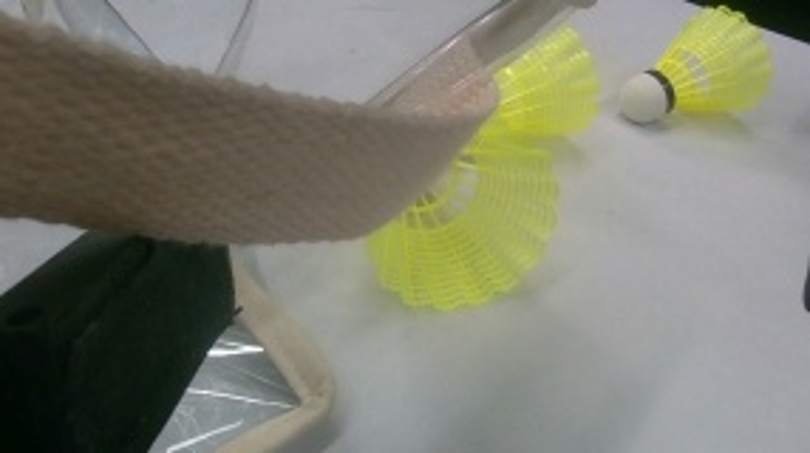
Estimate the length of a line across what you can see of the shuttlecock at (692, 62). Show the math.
Actual size: about 5.0 cm
Opposite edges: (687, 26), (700, 112)
Apparent size = sqrt((700 - 687)^2 + (112 - 26)^2) = 87 px
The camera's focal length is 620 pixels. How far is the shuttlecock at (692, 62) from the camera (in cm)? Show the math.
Distance = focal length * actual size / apparent size = 620 * 5.0 / 87 = 35.6 cm
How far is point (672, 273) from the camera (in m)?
0.23
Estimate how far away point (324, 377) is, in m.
0.16
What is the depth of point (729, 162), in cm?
31.8
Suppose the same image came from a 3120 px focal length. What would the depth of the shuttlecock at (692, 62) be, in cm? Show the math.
Distance = focal length * actual size / apparent size = 3120 * 5.0 / 87 = 179.3 cm
